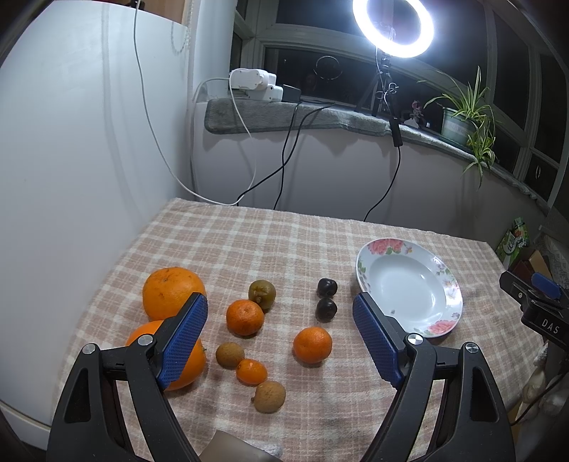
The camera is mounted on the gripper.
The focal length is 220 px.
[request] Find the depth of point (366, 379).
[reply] 0.177 meters
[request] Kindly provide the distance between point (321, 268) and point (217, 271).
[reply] 0.145 meters
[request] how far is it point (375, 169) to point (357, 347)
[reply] 0.436 meters
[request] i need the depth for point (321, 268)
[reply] 0.307 meters
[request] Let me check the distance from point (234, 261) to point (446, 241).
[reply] 0.454 meters
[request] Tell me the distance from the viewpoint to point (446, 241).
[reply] 0.395 meters
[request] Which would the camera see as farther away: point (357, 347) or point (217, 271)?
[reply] point (217, 271)
